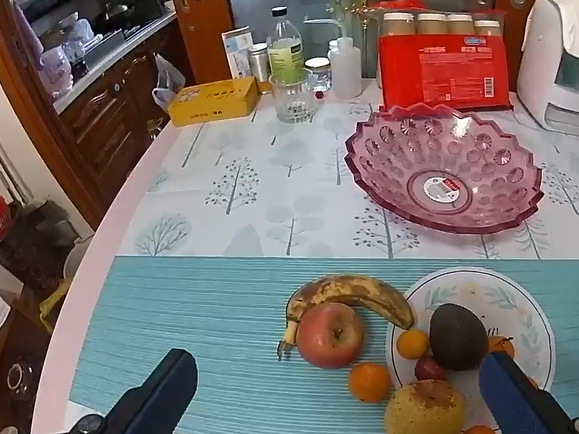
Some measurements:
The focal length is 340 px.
Question: What's the actual width across the red apple at <331, 330> (cm)?
Answer: About 6.3 centimeters.

